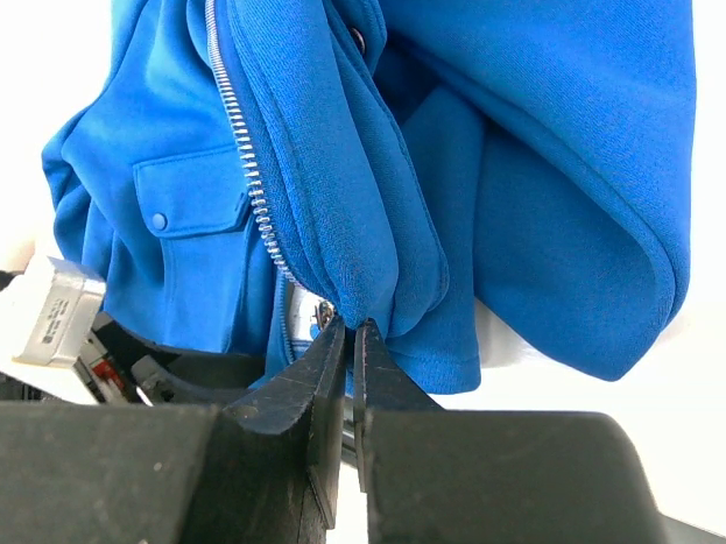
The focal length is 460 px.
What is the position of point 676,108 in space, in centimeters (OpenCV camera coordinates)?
(13.4, -7.0, 19.1)

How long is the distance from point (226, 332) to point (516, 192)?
0.722ft

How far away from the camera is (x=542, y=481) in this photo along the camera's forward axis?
0.030 m

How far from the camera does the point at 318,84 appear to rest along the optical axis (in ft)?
0.432

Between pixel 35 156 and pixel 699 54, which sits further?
pixel 35 156

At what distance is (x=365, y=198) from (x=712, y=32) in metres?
0.181

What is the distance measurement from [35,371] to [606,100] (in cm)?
27.5

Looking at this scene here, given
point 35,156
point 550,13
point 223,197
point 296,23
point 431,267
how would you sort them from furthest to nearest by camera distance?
point 35,156 → point 223,197 → point 550,13 → point 431,267 → point 296,23

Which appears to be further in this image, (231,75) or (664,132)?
(664,132)

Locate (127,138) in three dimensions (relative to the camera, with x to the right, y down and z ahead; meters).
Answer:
(-0.194, -0.110, 0.377)

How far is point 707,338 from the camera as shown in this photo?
0.638 ft

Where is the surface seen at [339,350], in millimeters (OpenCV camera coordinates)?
(-6, 19, 115)

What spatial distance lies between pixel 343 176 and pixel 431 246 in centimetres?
5.0

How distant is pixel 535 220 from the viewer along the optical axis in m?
0.223

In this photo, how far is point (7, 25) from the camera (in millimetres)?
648

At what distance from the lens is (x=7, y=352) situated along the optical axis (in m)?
0.194

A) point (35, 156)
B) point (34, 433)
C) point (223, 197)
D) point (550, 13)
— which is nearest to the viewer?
point (34, 433)

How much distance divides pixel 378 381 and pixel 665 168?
166mm

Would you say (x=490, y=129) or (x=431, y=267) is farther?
(x=490, y=129)

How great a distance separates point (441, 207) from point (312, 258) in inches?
4.31

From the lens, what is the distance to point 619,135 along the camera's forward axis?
187mm

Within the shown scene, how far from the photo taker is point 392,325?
16.4cm

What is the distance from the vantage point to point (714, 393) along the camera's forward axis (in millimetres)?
193
